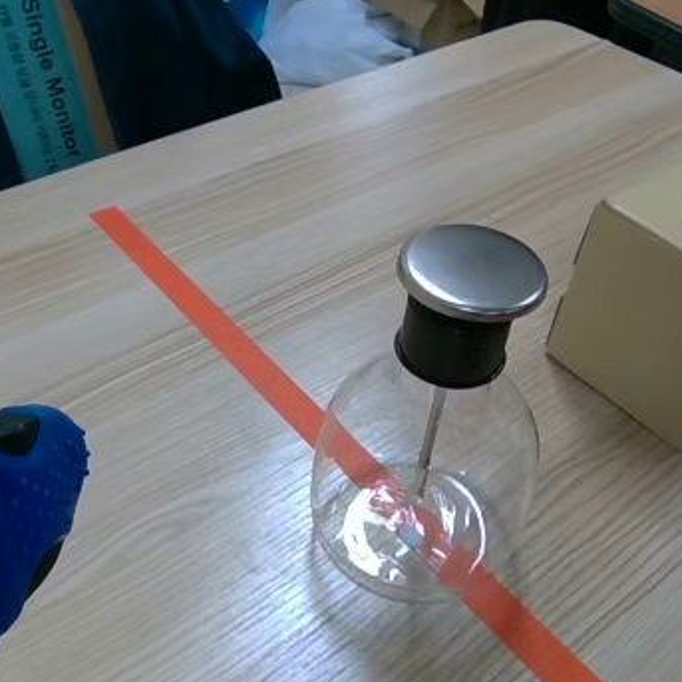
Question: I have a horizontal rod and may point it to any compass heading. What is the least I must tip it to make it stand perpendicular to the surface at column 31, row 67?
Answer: 12 deg.

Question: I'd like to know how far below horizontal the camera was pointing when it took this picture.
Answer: 43 deg.

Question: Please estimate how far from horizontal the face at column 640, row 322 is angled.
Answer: 90 deg.

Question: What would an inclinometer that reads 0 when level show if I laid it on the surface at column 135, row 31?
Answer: 77 deg.

